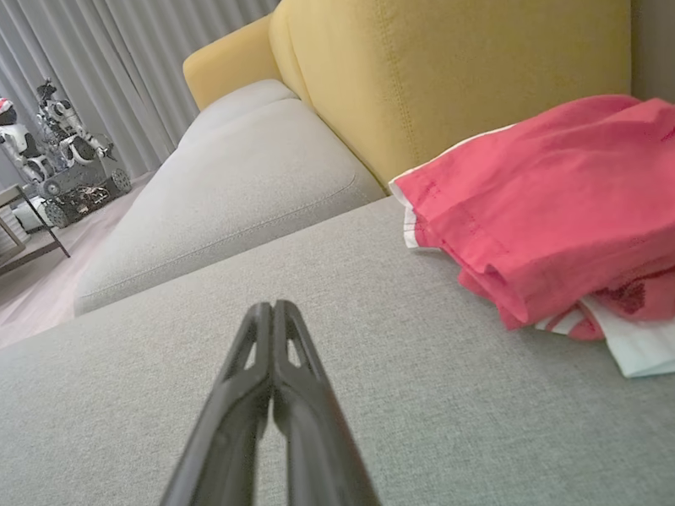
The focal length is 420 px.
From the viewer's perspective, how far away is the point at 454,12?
0.505 meters

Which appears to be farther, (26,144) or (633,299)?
(26,144)

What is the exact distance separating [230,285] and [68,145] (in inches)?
136.46

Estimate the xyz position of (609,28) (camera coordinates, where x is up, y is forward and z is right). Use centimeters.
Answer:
(26.0, 54.4, 31.3)

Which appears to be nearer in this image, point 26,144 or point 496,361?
point 496,361

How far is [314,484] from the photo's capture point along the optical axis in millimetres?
60

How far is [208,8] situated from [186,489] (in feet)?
12.889

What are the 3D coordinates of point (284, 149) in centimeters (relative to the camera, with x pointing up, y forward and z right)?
(20.9, 84.8, -10.9)

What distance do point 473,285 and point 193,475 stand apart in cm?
21.8

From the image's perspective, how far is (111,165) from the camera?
3209 millimetres

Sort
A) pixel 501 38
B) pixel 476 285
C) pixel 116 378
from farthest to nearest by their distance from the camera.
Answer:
pixel 501 38 → pixel 116 378 → pixel 476 285

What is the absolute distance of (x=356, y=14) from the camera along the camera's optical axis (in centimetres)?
54.3

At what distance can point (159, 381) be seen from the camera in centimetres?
27.9

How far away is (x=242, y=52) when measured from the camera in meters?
2.648

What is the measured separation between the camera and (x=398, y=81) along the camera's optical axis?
1.789 ft

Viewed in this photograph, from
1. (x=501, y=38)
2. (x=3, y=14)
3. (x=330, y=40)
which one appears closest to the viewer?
(x=501, y=38)

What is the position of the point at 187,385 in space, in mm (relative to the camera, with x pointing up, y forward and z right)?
(-90, 267, -101)

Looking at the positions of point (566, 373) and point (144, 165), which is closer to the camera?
point (566, 373)

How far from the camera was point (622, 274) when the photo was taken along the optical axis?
19.0cm

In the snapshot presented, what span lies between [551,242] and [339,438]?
16.7cm

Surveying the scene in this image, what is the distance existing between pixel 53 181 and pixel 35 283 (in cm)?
138.4

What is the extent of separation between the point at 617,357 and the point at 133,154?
4.049 m

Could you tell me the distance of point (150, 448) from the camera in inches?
9.01
